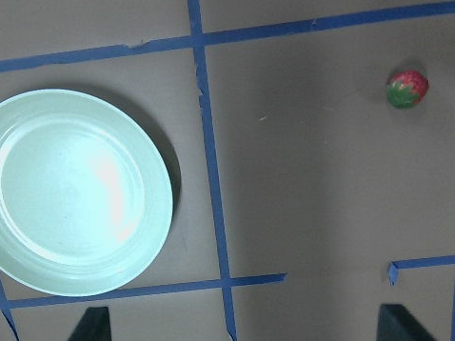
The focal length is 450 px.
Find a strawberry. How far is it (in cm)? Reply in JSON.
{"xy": [407, 86], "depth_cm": 36.6}
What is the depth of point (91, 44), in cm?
38.6
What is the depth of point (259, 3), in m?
0.37
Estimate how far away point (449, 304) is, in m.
0.47
